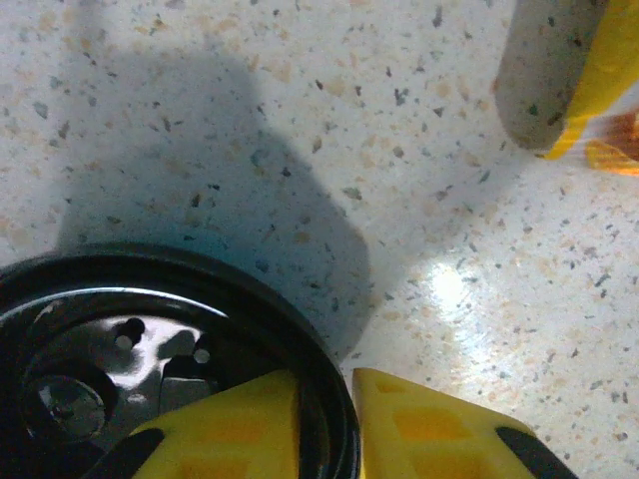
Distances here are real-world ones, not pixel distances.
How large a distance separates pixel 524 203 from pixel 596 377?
0.059 meters

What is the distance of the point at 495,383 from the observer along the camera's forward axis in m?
0.106

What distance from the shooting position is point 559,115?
3.40 inches

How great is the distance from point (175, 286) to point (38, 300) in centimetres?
2.5

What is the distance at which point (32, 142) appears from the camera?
0.078 meters

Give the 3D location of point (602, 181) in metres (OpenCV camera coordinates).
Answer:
(0.067, -0.015, 0.092)

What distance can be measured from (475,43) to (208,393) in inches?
3.69

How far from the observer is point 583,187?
0.092 m

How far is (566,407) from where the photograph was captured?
0.111 m

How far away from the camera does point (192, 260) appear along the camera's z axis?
2.94 inches

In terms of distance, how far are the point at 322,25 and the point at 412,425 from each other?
0.078m

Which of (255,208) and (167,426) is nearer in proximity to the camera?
(167,426)

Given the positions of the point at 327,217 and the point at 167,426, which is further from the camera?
the point at 327,217

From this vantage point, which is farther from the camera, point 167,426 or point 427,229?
point 427,229

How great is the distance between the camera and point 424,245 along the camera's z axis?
0.092m

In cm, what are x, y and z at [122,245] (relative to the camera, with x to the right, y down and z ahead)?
(-3.9, 0.0, 7.6)

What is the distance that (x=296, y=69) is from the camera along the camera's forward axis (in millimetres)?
78

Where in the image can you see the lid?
[110, 350]
